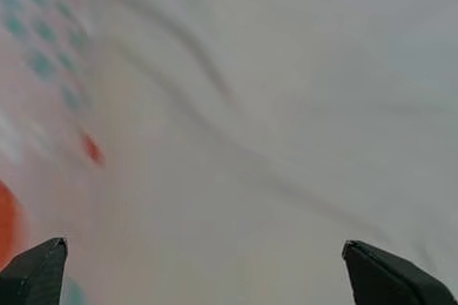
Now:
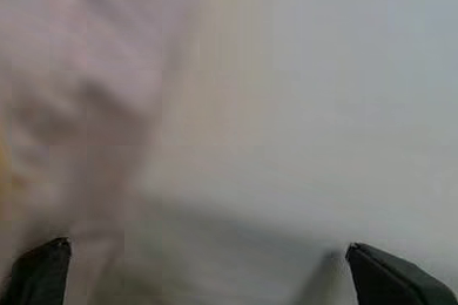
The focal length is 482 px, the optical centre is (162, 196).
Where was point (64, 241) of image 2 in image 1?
on the gripper
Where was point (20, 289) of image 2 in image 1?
on the gripper
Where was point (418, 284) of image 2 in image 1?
on the gripper
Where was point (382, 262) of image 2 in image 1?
on the gripper
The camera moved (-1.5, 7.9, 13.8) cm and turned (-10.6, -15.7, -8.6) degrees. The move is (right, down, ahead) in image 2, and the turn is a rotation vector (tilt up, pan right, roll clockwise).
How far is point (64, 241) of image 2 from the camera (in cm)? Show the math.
Match in image 1: it moves with the camera, so can't triangulate
Estimated depth ≈ 10.1 cm
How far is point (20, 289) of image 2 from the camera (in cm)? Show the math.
Match in image 1: it moves with the camera, so can't triangulate
Estimated depth ≈ 8.1 cm
